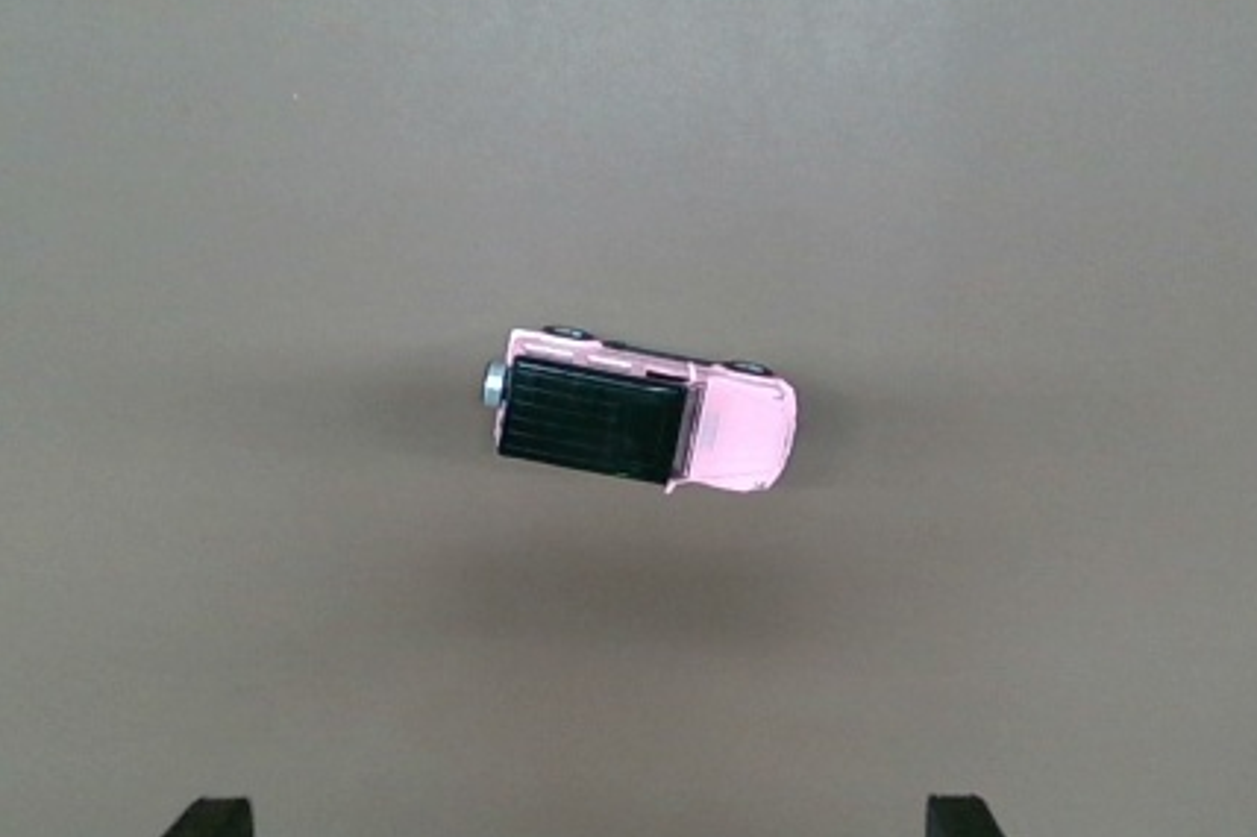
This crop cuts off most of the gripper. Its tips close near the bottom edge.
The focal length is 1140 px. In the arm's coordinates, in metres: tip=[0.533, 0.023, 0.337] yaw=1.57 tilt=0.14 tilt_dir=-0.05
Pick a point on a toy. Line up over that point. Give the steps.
Toy: at (606, 406)
Spot straight below the gripper: (643, 369)
Gap right in the picture ≈ -0.015 m
Gap up in the picture ≈ -0.013 m
Picture right, in the arm's axes = (cos(yaw), sin(yaw)) = (cos(1.57), sin(1.57)) = (0.001, 1.000)
Picture up, in the arm's axes = (-sin(yaw), cos(yaw)) = (-1.000, 0.001)
Move = gap right × picture right + gap up × picture up = -0.015 × (0.001, 1.000) + (-0.013) × (-1.000, 0.001) = (0.013, -0.015) m
New position = tip + move = (0.533, 0.023) + (0.013, -0.015) = (0.546, 0.008) m
Length of the move = √(0.013² + (-0.015)²) = 0.01985 m
Lined up already (within 0.02 m)? 0.01985 < 0.02, so yes
